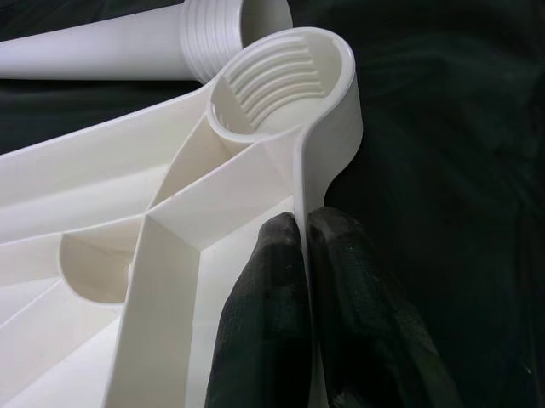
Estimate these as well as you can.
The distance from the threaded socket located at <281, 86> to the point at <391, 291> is eleven centimetres.
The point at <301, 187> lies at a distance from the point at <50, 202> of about seventeen centimetres.
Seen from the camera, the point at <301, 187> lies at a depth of ten centimetres.
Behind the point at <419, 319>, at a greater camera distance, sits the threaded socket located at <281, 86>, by nine centimetres.
